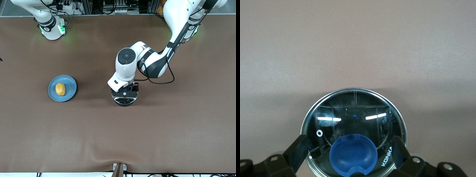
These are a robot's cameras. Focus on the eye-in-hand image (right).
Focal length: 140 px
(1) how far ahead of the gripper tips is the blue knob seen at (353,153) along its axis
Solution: 1.4 cm
